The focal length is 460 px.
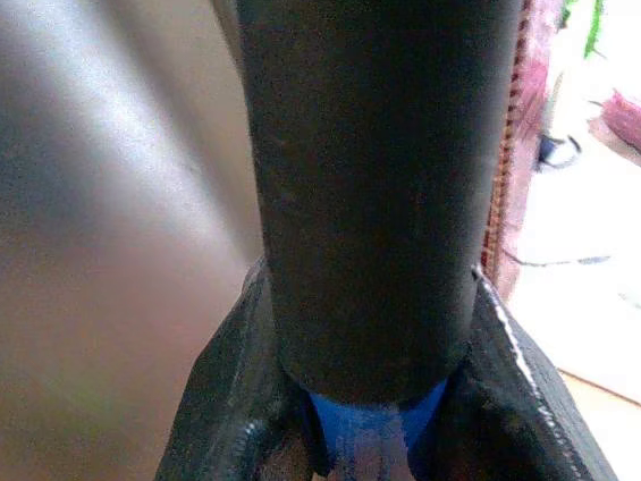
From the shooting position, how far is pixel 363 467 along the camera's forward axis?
6.9 centimetres

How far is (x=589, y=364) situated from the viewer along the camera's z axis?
82.6 cm

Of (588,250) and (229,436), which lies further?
(588,250)

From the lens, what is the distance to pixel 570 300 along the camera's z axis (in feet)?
2.975

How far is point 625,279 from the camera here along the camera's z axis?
913mm

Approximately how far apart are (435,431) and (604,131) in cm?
137.0

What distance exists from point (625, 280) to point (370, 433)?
1.034m

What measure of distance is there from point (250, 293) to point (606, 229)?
1113 millimetres

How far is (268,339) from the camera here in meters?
0.065

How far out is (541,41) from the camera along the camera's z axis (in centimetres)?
48.7

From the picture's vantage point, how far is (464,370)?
63 millimetres

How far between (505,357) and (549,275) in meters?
0.993

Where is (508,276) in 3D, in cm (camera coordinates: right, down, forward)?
(33.3, 6.3, 82.1)

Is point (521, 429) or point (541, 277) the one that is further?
point (541, 277)

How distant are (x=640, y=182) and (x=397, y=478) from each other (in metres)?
1.240

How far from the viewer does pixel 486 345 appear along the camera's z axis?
0.065 metres

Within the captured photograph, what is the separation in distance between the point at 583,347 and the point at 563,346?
34 mm

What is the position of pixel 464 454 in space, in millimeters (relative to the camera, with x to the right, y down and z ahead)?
(20, 29, 64)

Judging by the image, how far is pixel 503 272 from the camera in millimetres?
751

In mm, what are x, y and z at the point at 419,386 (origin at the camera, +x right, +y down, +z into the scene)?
(13, 19, 61)

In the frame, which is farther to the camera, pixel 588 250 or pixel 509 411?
pixel 588 250
